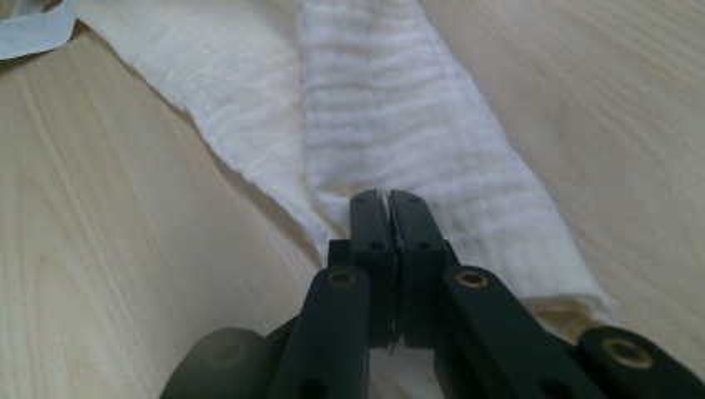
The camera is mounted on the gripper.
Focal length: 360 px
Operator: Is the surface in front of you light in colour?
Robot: Yes, it is.
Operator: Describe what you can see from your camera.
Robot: My black gripper jaws are close together at the bottom of the view, over a pale, folded cloth. The cloth lies on a light surface with a wood-grain pattern. A strip of pale material is partly visible in the top left corner.
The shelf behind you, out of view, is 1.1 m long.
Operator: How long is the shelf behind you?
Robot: The shelf behind me is 1.1 m long.
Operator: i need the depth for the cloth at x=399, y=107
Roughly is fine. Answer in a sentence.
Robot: It's roughly 121 mm from the lens.
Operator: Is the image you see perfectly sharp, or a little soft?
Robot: A little soft.
